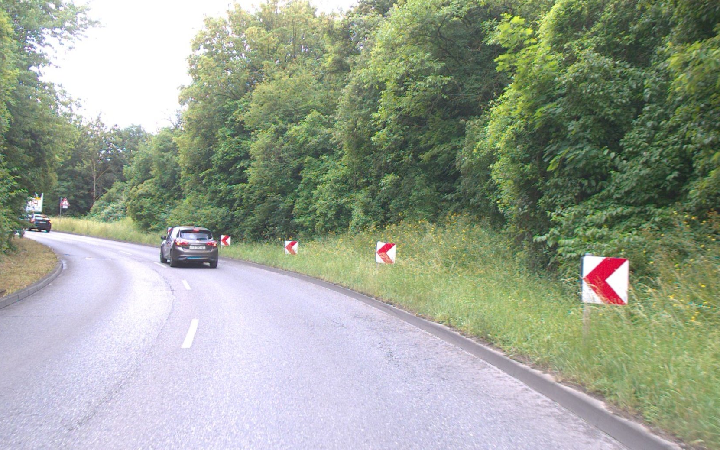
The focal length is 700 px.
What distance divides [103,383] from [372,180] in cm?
1861

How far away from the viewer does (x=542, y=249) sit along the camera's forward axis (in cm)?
1431

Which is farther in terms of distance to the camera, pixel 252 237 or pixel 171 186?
pixel 171 186

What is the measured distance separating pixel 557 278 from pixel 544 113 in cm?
307

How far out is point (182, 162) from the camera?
45.1 metres

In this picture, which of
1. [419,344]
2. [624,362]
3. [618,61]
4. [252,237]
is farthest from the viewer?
[252,237]

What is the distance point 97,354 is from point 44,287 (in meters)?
9.42

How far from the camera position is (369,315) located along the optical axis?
1325cm

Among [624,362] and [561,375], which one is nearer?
[624,362]

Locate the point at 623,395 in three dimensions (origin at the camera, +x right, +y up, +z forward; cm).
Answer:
(217, -133, 577)

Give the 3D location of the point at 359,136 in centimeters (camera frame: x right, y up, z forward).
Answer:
(-1, 337, 2795)

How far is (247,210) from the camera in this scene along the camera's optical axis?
3911 centimetres

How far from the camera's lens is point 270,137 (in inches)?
1346

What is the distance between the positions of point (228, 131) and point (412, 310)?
100.0 feet

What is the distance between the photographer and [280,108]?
115ft

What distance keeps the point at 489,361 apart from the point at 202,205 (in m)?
36.1

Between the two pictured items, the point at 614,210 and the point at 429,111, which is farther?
the point at 429,111

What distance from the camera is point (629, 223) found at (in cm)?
1152

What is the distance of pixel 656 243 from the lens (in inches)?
393

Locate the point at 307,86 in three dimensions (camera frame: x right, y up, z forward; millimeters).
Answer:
(-2653, 6663, 35480)

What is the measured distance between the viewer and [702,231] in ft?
35.1

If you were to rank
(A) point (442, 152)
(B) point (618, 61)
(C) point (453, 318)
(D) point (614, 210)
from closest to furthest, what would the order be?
(C) point (453, 318)
(D) point (614, 210)
(B) point (618, 61)
(A) point (442, 152)

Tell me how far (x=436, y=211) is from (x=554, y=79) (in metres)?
10.2
